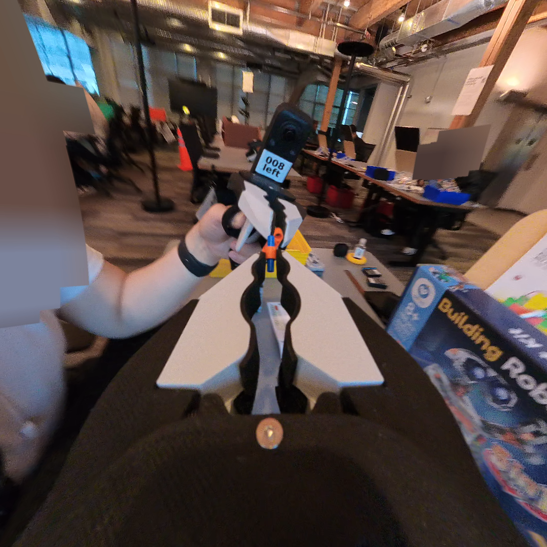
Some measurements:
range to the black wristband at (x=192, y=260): 334 mm
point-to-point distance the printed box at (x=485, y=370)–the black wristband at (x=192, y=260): 391 mm
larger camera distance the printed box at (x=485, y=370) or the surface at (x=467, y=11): the surface at (x=467, y=11)
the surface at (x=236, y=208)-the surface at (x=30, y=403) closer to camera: the surface at (x=236, y=208)
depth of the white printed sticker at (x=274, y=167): 288 mm
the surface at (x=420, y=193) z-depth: 2285 mm
